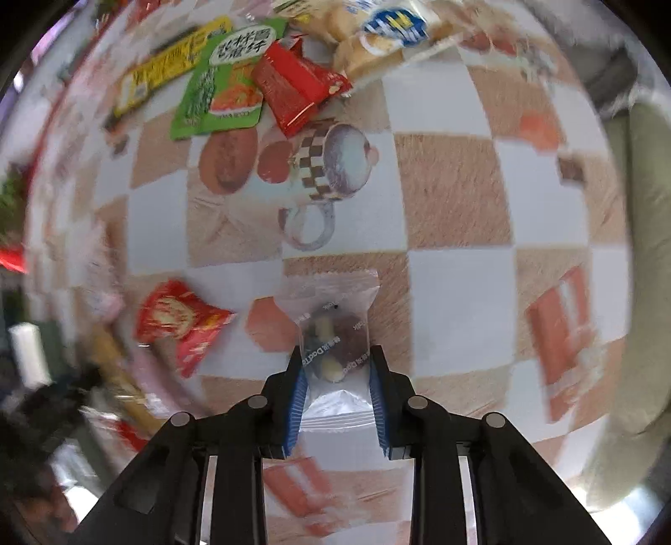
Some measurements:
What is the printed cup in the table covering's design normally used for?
A cup of that kind is normally used for drinking beverages.

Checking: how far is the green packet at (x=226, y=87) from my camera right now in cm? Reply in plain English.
The camera sees the green packet at (x=226, y=87) at a depth of 12.4 cm.

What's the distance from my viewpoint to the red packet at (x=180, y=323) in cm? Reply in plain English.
The photo places the red packet at (x=180, y=323) at a depth of 11.6 cm.

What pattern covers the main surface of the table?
The table is covered in a checked pattern of pale and brown squares.

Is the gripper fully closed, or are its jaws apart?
The gripper's jaws are apart, with a clear packet positioned between them.

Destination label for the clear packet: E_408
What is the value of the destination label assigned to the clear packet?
The destination label for the clear packet is E_408.

